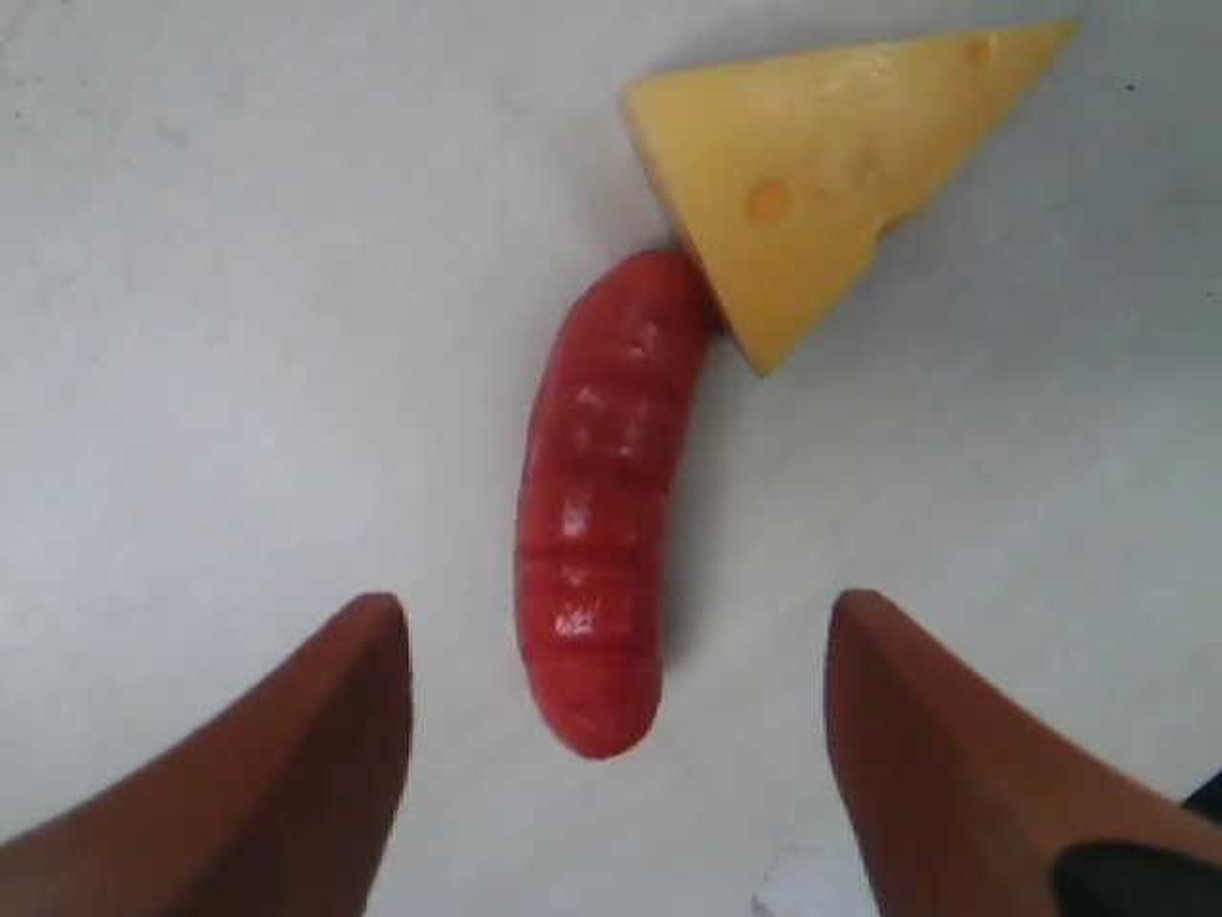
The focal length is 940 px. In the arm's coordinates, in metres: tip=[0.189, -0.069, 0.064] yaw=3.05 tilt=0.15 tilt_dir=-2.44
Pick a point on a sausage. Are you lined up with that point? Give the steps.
Sausage: pixel (602, 516)
Going straight down, the gripper lands at: (590, 540)
Offset right in the picture ≈ 0.003 m
Offset up in the picture ≈ 0.004 m
Picture right, in the arm's axes = (cos(yaw), sin(yaw)) = (cos(3.05), sin(3.05)) = (-0.996, 0.091)
Picture up, in the arm's axes = (-sin(yaw), cos(yaw)) = (-0.091, -0.996)
Move = offset right · picture right + offset up · picture up = 0.003 · (-0.996, 0.091) + 0.004 · (-0.091, -0.996) = (-0.003, -0.004) m
Goal = tip + move = (0.189, -0.069) + (-0.003, -0.004) = (0.186, -0.073) m
Distance to move = √((-0.003)² + (-0.004)²) = 0.005 m
Lined up (within 0.02 m)? 0.005 < 0.02, so yes
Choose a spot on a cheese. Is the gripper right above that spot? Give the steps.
Cheese: pixel (820, 172)
Going straight down, the gripper lands at: (590, 540)
Offset right in the picture ≈ 0.037 m
Offset up in the picture ≈ 0.062 m
Picture right, in the arm's axes = (cos(yaw), sin(yaw)) = (cos(3.05), sin(3.05)) = (-0.996, 0.091)
Picture up, in the arm's axes = (-sin(yaw), cos(yaw)) = (-0.091, -0.996)
Move = offset right · picture right + offset up · picture up = 0.037 · (-0.996, 0.091) + 0.062 · (-0.091, -0.996) = (-0.042, -0.058) m
Goal = tip + move = (0.189, -0.069) + (-0.042, -0.058) = (0.147, -0.127) m
Distance to move = √((-0.042)² + (-0.058)²) = 0.072 m
Lined up (within 0.02 m)? 0.072 ≥ 0.02, so no
